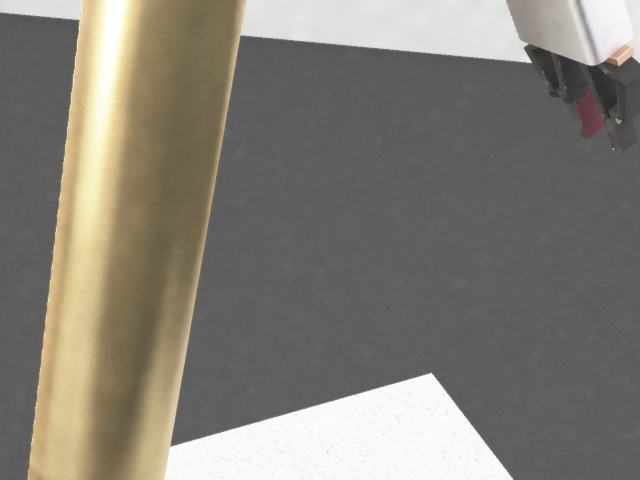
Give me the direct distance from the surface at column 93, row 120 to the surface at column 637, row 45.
2.95 m
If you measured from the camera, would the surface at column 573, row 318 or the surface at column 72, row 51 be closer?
the surface at column 573, row 318
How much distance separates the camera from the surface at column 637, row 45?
3.52 m
